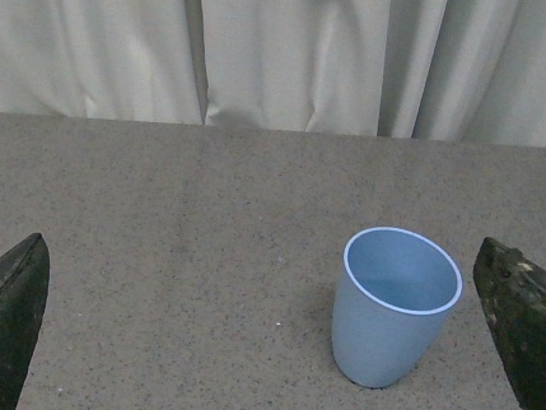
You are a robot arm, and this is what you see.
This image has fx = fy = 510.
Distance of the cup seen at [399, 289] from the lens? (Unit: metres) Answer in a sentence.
From the lens, the cup seen at [399, 289] is about 0.380 m away.
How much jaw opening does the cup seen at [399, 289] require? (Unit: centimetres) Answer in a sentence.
Edge to edge, the cup seen at [399, 289] spans 7.0 cm.
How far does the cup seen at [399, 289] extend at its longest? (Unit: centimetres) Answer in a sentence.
The longest visible dimension of the cup seen at [399, 289] is 11.7 cm.
